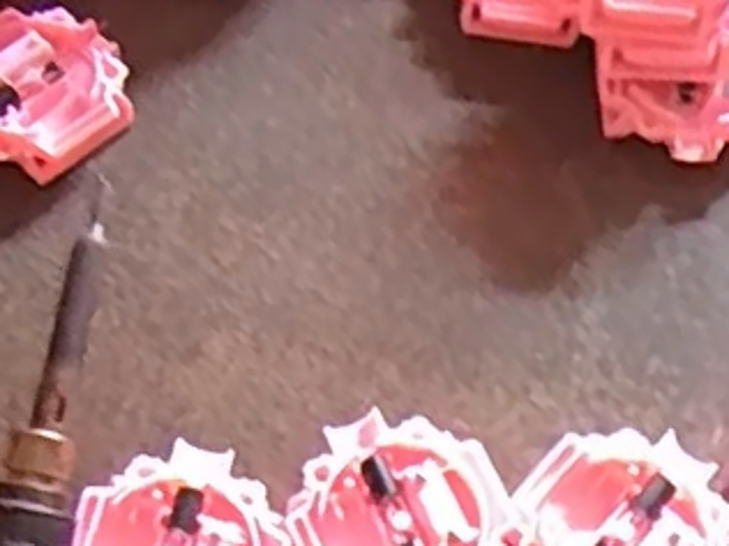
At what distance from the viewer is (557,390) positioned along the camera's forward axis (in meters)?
0.349

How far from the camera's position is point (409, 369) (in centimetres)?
34.7

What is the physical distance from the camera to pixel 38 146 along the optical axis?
36.7cm

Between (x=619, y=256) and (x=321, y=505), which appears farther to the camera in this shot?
(x=619, y=256)

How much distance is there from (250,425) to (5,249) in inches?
3.43

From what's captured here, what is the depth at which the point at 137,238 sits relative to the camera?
36.5 cm

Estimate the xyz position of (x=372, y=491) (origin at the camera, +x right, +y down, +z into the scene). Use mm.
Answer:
(2, 54, 318)

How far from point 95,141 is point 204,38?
50 mm

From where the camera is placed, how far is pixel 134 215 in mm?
369

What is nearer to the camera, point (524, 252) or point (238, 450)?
point (238, 450)

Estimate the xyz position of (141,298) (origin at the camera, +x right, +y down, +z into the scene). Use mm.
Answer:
(-61, 7, 352)

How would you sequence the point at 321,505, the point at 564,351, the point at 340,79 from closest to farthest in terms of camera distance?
the point at 321,505, the point at 564,351, the point at 340,79

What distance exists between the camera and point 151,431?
1.106 feet

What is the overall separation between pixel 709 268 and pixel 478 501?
103mm

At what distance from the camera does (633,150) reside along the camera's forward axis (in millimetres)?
385

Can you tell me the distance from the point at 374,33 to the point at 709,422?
6.08 inches

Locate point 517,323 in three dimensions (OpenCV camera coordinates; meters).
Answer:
(0.042, 0.014, 0.357)

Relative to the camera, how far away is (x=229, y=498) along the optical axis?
316 mm

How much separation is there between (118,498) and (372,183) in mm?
117

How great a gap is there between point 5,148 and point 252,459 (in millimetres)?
115

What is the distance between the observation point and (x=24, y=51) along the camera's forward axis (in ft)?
1.237

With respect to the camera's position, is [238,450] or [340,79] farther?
[340,79]

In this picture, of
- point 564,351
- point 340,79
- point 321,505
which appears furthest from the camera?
point 340,79
